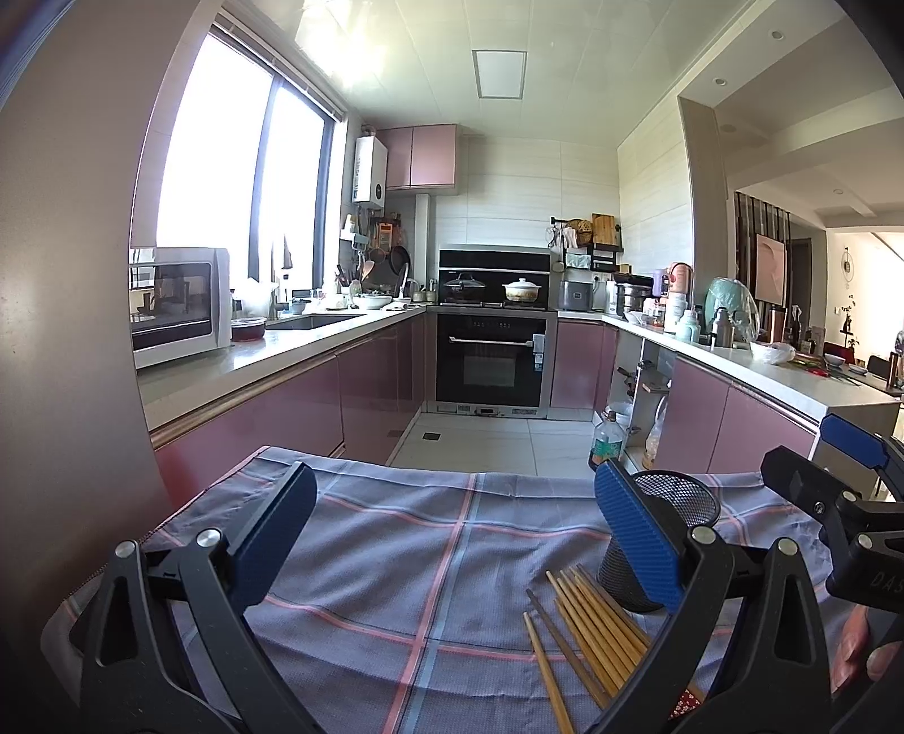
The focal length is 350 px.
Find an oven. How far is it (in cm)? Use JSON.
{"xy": [491, 358], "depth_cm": 242.5}
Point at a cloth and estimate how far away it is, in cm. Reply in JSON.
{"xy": [390, 623], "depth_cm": 20.7}
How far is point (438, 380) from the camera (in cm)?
250.7
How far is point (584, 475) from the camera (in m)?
1.710
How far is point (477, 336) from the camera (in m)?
2.396
